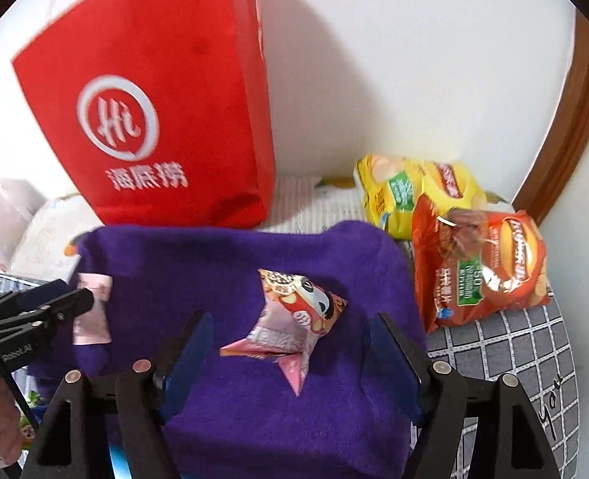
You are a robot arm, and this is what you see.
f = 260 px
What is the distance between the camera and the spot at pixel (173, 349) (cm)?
8 cm.
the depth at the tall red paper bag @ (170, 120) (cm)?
16 cm.
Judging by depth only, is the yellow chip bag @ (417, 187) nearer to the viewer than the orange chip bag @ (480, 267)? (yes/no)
No.
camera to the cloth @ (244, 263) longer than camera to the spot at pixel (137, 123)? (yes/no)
Yes.
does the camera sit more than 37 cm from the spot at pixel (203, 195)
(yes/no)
No.
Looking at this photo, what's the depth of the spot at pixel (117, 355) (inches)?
7 in.
